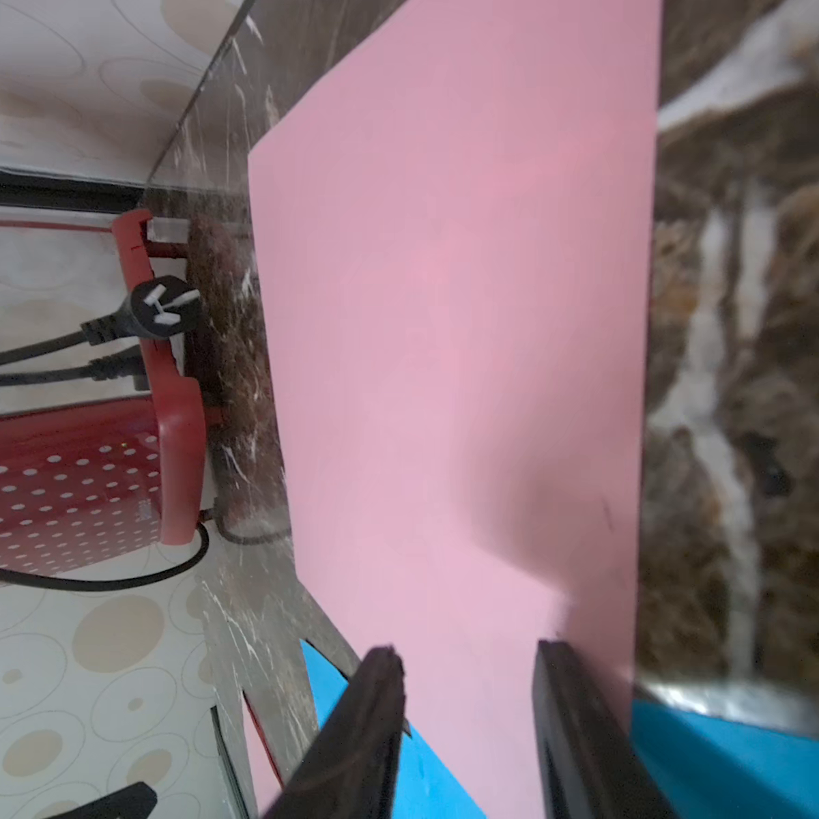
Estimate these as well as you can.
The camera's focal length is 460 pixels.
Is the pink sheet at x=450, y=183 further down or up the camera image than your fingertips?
Up.
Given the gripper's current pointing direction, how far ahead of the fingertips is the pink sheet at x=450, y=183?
4.7 cm.
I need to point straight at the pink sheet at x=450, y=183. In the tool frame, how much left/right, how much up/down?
0.4 cm left, 8.4 cm up.
